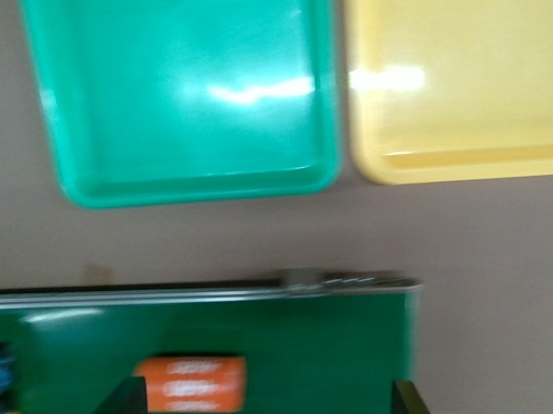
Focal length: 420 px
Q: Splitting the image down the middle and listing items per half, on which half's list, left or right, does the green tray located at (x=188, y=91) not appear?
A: right
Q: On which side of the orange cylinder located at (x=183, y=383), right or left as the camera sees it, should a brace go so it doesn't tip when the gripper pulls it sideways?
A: right
